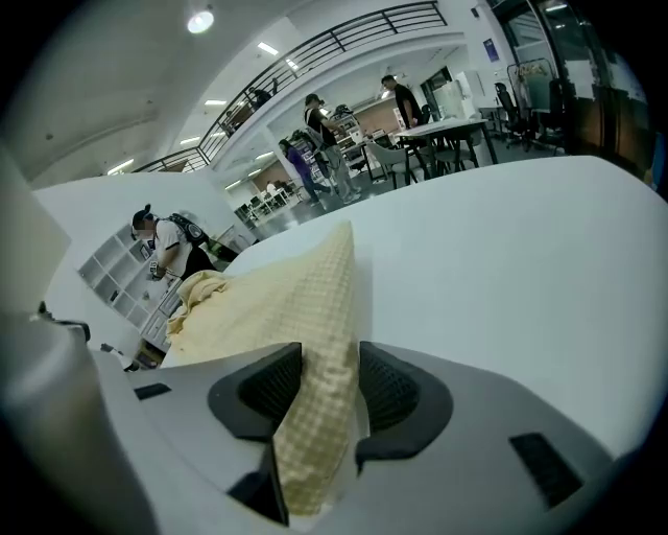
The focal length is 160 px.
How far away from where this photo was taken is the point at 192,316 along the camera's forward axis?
0.28 meters

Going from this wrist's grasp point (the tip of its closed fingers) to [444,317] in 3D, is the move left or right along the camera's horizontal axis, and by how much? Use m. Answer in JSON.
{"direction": "right", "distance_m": 0.094}

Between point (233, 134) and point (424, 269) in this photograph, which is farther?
point (233, 134)

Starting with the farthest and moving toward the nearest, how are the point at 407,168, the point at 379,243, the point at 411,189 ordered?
the point at 407,168 → the point at 411,189 → the point at 379,243

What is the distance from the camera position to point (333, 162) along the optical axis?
7.416 feet

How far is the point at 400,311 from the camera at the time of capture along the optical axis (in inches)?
4.92

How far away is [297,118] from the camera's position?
3775 mm

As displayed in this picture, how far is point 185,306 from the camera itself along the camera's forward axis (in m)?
0.30

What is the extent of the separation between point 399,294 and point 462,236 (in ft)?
0.33

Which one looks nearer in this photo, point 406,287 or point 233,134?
point 406,287

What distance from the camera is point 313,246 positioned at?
0.947 feet

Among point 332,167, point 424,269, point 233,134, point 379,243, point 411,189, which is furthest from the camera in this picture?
point 233,134

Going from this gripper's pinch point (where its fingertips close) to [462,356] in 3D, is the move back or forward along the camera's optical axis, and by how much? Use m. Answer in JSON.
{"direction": "back", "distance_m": 0.028}

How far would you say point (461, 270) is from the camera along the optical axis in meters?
0.12

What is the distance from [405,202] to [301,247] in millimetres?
215

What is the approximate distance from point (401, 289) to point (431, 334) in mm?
50

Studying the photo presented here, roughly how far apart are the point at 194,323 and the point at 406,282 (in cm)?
37.2

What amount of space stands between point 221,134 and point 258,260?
6227 millimetres

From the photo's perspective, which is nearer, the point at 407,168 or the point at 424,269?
the point at 424,269

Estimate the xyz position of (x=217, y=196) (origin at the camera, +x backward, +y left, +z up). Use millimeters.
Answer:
(-2988, 2559, 1520)

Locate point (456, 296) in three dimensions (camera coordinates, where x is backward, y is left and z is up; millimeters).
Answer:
(-107, -102, -26)

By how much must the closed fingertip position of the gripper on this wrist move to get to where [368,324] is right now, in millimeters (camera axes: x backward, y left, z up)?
(-24, -41, 0)

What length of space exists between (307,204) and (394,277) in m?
4.45

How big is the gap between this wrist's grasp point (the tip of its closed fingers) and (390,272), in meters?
0.10

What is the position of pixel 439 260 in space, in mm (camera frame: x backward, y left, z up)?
(-139, -109, 3)

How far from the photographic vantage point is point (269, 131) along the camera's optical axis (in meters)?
3.36

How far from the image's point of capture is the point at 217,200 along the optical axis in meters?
2.97
